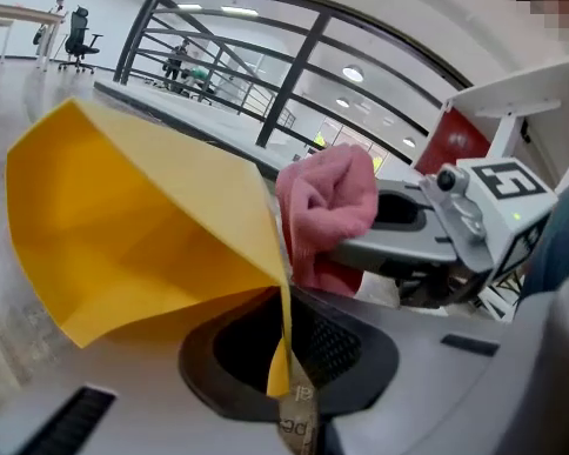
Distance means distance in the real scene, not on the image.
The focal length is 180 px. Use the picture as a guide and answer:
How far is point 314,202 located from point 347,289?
0.344 ft

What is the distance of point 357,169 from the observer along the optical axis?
3.81 inches

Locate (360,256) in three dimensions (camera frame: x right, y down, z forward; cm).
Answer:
(5.2, 2.1, 11.8)

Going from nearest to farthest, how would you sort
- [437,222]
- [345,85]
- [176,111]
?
1. [437,222]
2. [345,85]
3. [176,111]

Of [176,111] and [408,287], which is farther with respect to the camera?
[176,111]

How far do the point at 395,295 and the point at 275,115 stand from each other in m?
0.937

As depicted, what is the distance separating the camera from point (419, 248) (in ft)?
0.338

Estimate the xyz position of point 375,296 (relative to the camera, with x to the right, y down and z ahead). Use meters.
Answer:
(0.252, 0.198, 0.460)

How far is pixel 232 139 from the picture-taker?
80.3 centimetres

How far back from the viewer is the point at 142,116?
0.727 m

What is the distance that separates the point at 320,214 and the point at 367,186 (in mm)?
33

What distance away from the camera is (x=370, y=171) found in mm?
97

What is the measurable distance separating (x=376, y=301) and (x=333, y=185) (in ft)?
1.535

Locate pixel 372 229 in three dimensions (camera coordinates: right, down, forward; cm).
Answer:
(6.1, 0.3, 11.7)

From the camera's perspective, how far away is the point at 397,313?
0.211 ft

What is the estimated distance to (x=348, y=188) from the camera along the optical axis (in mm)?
98

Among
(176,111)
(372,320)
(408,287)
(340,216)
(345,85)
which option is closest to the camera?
(372,320)

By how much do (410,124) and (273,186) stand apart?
30.13 inches

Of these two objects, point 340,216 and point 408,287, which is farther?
point 408,287

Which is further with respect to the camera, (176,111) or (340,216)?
(176,111)

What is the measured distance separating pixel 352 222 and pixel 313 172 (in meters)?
0.036

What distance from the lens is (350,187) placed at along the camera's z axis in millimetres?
98

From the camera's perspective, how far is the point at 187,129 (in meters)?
0.784
